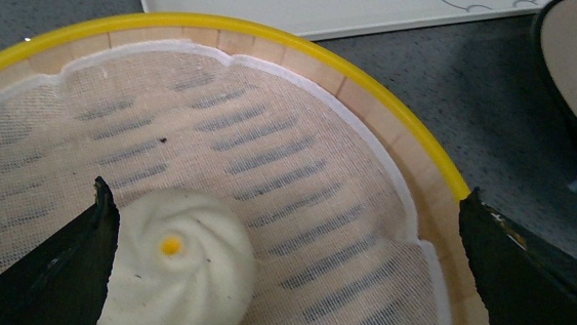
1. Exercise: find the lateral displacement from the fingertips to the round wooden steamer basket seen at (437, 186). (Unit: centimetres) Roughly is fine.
7 cm right
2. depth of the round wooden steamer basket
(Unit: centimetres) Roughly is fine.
17 cm
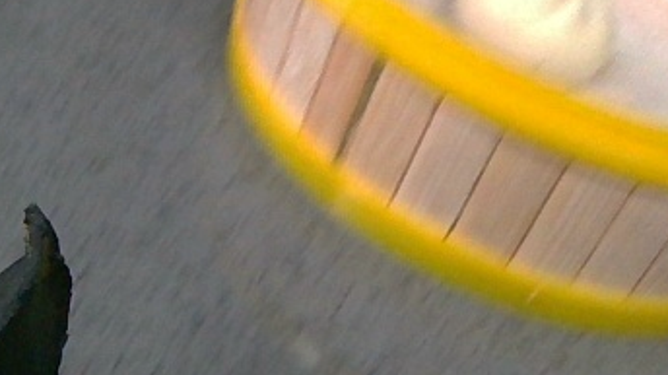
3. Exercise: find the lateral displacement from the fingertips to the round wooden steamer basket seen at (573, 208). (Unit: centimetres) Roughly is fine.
6 cm right
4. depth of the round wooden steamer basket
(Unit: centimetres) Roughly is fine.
20 cm
